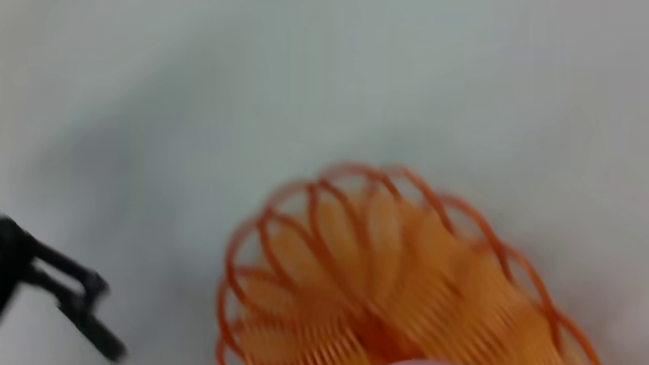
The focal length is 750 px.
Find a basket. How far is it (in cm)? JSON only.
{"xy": [414, 313], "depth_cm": 32.4}
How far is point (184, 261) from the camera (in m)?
0.402
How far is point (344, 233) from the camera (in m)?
0.344
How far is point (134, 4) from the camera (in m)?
0.530
